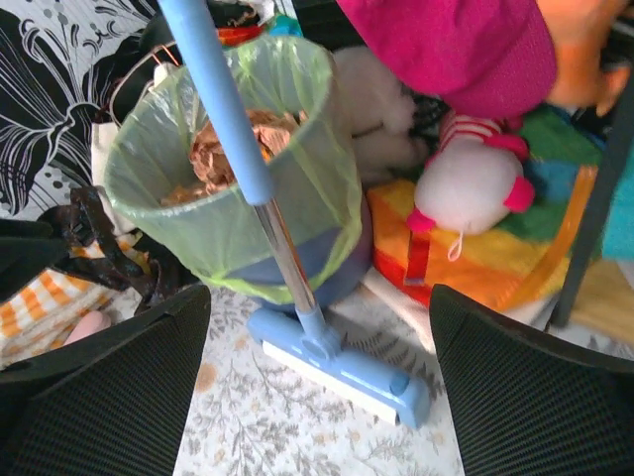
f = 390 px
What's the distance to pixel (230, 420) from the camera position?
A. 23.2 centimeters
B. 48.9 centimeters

B

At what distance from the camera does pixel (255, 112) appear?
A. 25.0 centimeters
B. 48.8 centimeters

B

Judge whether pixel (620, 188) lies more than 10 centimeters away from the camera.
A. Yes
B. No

A

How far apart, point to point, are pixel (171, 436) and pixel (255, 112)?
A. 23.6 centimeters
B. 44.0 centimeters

B

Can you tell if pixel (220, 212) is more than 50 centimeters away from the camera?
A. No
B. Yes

A

